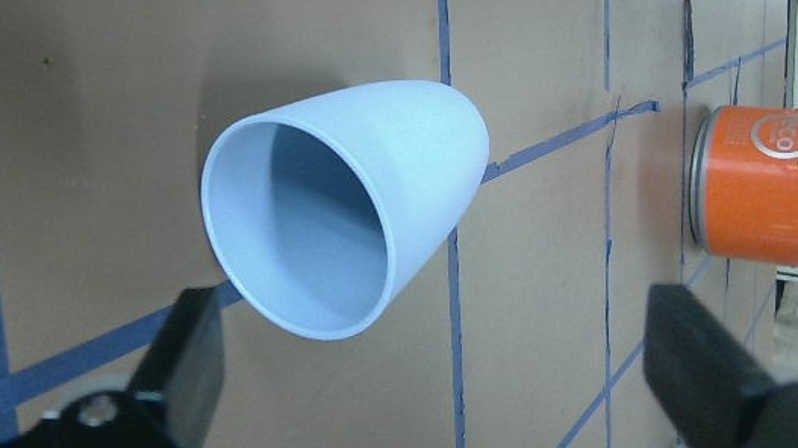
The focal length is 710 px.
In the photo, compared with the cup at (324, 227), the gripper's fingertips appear lower.
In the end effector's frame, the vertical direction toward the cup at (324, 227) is down.
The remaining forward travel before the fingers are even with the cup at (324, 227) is 0.117 meters.
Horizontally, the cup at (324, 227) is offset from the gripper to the left.
